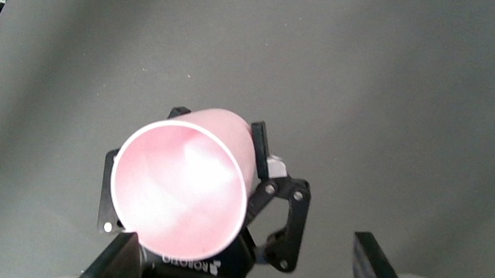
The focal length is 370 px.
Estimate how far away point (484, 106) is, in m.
0.555
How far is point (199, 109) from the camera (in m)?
0.617
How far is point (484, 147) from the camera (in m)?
0.577
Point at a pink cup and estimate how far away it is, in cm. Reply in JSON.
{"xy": [183, 171], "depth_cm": 23.4}
